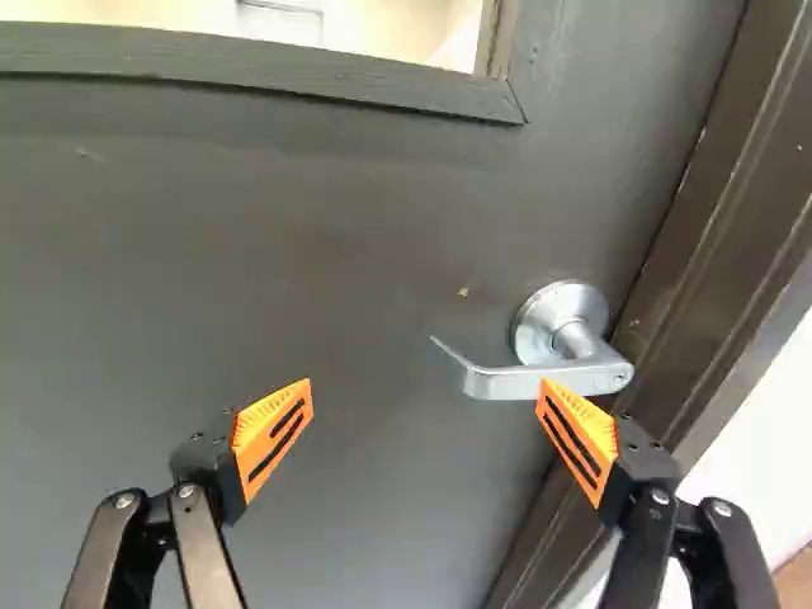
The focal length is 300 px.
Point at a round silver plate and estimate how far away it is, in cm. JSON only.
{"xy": [536, 319], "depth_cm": 24.8}
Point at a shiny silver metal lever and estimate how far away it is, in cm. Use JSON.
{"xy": [501, 385], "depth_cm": 19.3}
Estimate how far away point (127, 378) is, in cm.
21.5
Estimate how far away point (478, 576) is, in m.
0.463
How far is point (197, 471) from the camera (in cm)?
10.4
